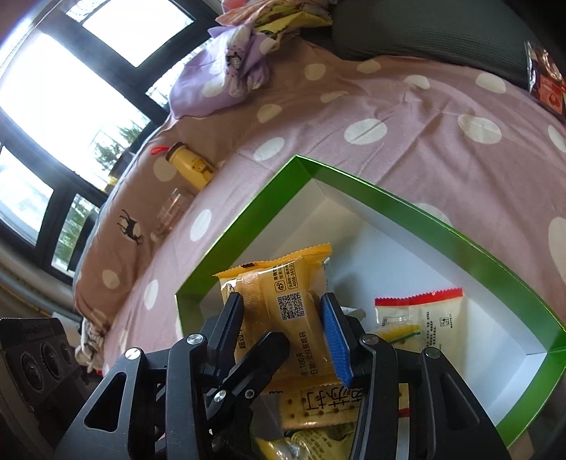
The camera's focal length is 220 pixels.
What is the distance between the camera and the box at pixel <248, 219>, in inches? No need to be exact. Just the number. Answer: 8
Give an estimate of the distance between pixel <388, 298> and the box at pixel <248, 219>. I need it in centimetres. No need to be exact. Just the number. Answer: 15
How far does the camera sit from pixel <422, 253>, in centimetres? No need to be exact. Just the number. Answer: 14
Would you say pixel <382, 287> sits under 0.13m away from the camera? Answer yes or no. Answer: no
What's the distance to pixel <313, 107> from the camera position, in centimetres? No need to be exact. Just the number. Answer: 39
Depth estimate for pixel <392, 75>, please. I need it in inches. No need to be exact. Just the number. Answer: 12
